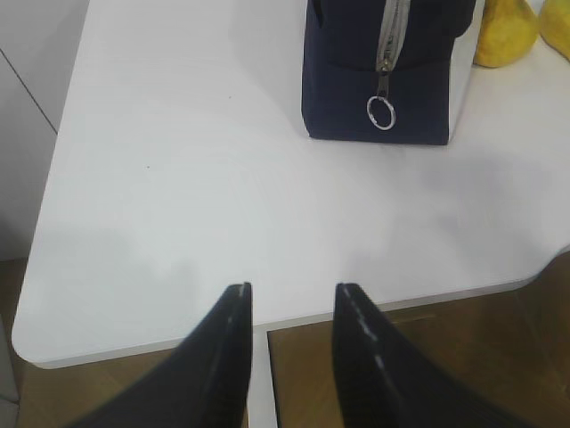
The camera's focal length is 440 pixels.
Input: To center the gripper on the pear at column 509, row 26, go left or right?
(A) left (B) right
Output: B
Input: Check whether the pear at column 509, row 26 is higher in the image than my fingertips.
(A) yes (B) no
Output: A
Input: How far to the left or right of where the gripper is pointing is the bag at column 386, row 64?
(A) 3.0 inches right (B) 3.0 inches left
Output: A
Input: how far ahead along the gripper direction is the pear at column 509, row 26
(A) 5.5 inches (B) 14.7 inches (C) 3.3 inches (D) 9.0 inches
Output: B
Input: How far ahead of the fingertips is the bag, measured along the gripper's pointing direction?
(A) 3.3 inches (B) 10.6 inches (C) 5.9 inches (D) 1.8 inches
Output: B
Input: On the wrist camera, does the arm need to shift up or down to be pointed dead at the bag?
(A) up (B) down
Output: A
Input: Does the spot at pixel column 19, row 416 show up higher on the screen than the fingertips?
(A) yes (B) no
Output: B
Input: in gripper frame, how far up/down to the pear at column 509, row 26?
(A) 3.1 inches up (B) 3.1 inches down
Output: A
